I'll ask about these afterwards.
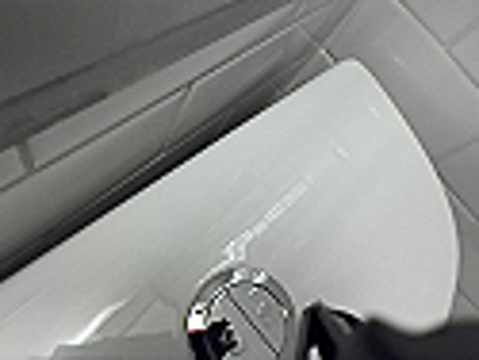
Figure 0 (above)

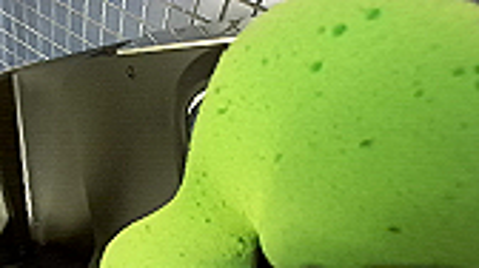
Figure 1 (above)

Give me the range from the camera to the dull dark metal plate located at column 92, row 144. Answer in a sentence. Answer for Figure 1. Relative to the camera, the dull dark metal plate located at column 92, row 144 sits at a depth of 0.224 m.
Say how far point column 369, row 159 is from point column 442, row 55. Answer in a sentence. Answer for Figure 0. The distance separating point column 369, row 159 and point column 442, row 55 is roughly 0.114 m.
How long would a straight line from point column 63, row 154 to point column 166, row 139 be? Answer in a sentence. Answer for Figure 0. The straight-line distance between point column 63, row 154 and point column 166, row 139 is 0.096 m.
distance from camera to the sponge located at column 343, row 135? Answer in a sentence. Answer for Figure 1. From the lens, the sponge located at column 343, row 135 is about 0.054 m away.
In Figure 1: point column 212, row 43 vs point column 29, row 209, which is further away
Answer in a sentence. Between point column 212, row 43 and point column 29, row 209, the greater distance from the camera belongs to point column 29, row 209.
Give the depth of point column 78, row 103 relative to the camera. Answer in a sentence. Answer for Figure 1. The camera sees point column 78, row 103 at a depth of 0.218 m.
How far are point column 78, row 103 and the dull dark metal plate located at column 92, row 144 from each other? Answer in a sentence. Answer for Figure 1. From point column 78, row 103 to the dull dark metal plate located at column 92, row 144 it is 0.037 m.
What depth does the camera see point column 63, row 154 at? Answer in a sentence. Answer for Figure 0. From where the picture was taken, point column 63, row 154 is about 0.145 m away.
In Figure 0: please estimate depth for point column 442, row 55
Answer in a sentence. The camera sees point column 442, row 55 at a depth of 0.279 m.
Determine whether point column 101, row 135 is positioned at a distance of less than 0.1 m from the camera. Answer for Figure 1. No.
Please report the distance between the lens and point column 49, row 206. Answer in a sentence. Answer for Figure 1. Point column 49, row 206 lies at roughly 0.355 m from the camera.
